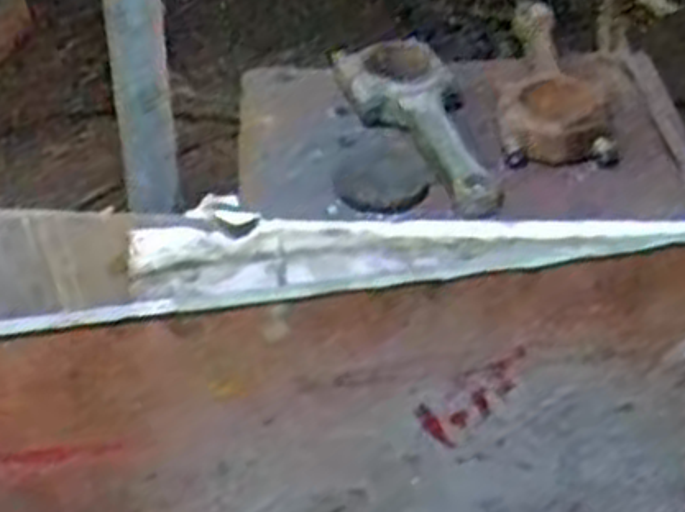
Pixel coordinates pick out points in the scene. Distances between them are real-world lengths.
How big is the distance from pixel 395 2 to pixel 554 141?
1.637 metres

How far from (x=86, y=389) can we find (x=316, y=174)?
1.451 ft

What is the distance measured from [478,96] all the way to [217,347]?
521 millimetres

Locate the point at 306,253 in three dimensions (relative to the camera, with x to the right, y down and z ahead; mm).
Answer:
(-32, -2, 1126)

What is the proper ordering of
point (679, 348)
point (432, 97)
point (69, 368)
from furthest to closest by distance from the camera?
point (432, 97) > point (679, 348) > point (69, 368)

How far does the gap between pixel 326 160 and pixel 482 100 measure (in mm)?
193

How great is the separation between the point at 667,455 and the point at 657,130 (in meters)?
0.344

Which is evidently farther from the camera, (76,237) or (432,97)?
(432,97)

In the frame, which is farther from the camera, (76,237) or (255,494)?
(255,494)

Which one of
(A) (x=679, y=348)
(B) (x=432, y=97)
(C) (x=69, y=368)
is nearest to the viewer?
(C) (x=69, y=368)

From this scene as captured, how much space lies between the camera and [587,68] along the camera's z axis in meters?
1.479

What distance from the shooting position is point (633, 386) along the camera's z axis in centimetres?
126.6

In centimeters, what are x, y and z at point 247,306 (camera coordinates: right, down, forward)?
(-8.0, 4.2, 106.4)

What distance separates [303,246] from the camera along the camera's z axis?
1123 millimetres

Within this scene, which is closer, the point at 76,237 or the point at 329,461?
the point at 76,237

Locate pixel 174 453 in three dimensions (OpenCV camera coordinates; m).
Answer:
(-0.156, 0.183, 1.180)

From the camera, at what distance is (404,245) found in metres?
1.119

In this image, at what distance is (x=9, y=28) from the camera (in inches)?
104.56

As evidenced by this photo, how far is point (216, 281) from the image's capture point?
112.8 cm

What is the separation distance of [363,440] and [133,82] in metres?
0.428

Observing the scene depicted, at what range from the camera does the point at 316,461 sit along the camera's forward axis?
1.268 m

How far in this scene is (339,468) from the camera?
128.8 cm

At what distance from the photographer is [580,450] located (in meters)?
1.329
